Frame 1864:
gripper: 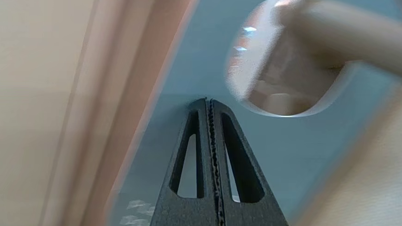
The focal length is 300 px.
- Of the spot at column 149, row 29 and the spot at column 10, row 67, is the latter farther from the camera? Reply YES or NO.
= NO
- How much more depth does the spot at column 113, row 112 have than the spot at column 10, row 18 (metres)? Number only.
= 0.212
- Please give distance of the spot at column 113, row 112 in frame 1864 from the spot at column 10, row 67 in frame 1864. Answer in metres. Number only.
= 0.214
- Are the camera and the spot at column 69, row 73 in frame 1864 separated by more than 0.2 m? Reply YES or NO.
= YES
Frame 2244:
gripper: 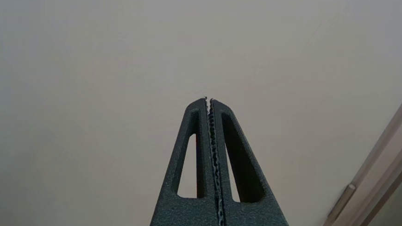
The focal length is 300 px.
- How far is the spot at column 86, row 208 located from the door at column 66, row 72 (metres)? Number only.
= 0.366
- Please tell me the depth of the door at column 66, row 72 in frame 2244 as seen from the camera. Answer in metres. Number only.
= 0.473
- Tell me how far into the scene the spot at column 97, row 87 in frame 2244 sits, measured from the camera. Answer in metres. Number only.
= 0.491
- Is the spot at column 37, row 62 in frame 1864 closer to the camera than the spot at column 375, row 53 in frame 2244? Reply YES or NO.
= YES
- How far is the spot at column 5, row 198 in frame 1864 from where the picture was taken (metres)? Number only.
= 0.469
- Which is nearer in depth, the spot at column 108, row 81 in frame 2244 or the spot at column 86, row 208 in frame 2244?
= spot at column 108, row 81 in frame 2244
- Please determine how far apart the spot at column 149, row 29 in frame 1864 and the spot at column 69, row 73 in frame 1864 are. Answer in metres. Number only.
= 0.155
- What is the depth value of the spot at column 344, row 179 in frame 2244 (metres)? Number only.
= 0.646
